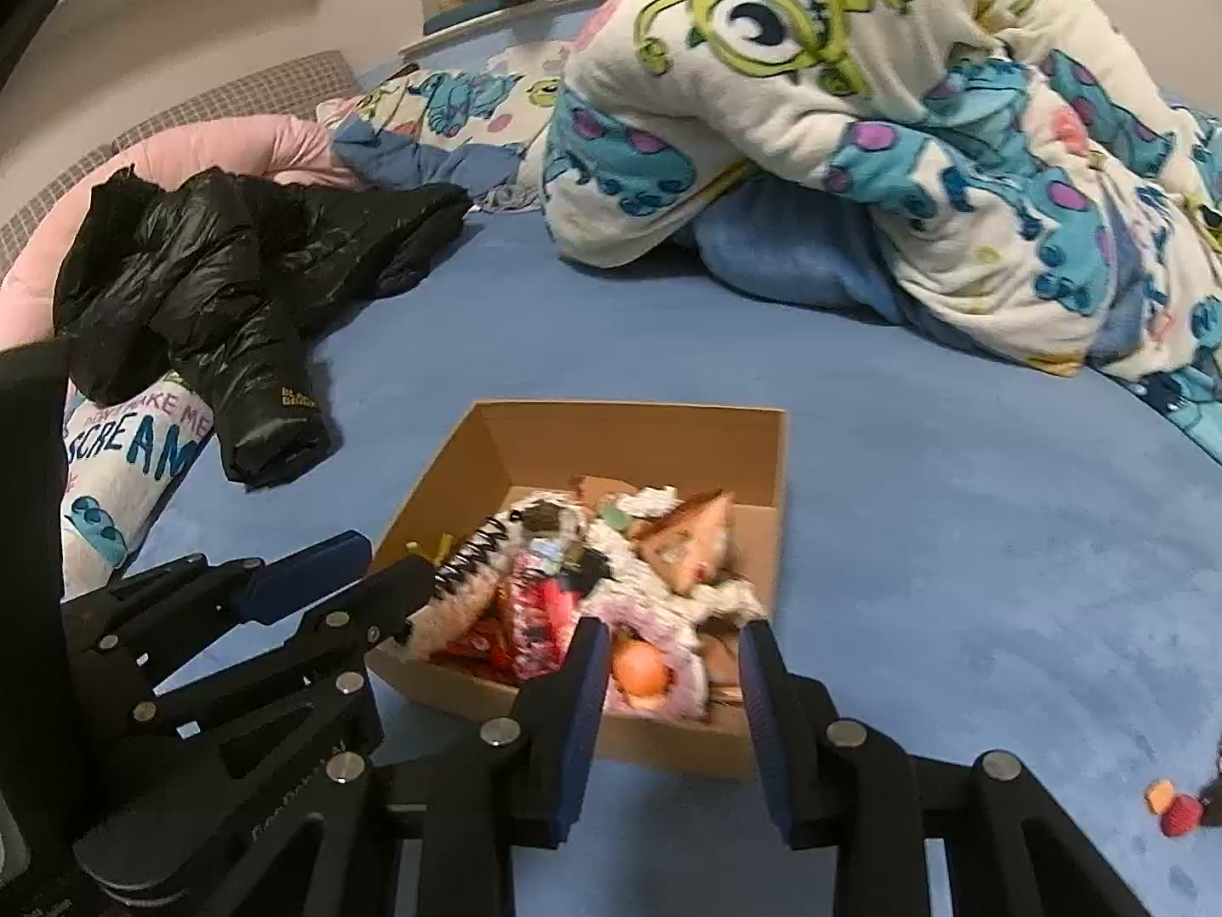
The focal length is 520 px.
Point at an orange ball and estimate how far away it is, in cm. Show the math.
Pixel: (640, 668)
Endpoints: (625, 640), (653, 696)
Size in the image = sqrt((653 - 625)**2 + (696 - 640)**2) = 63 px
Real size ~ 2.8 cm
Depth = focal length * real size / size in the image = 520 * 2.8 / 63 = 23.1 cm
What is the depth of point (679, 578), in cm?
22.9
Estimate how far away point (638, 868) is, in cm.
19.3
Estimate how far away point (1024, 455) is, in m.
0.34
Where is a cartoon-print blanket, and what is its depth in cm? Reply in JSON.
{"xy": [1013, 115], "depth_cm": 32.8}
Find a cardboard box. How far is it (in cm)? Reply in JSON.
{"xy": [512, 449], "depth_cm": 34.4}
